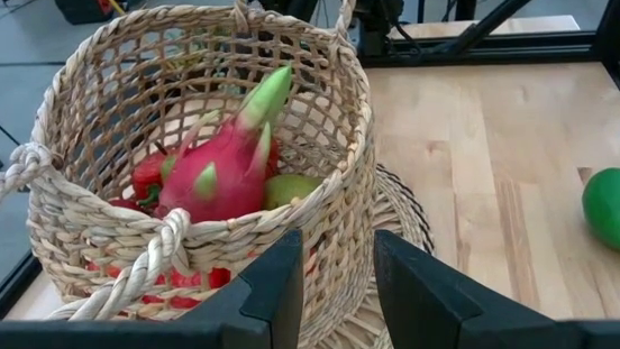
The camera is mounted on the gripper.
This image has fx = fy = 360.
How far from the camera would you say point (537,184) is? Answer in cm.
Approx. 42.6 cm
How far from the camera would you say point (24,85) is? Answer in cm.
Approx. 293.0 cm
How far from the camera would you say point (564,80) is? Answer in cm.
Approx. 56.2 cm
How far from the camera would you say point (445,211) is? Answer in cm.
Approx. 41.7 cm
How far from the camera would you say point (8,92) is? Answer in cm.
Approx. 288.5 cm
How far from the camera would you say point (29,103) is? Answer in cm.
Approx. 268.4 cm
